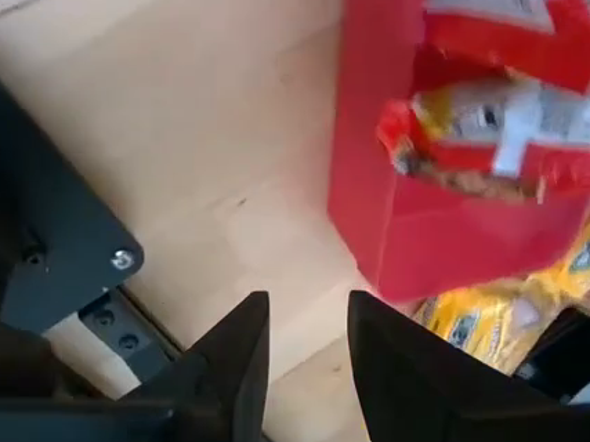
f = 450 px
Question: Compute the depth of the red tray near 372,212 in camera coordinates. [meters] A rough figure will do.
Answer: Approximately 0.20 m

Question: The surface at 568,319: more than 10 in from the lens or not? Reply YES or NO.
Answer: YES

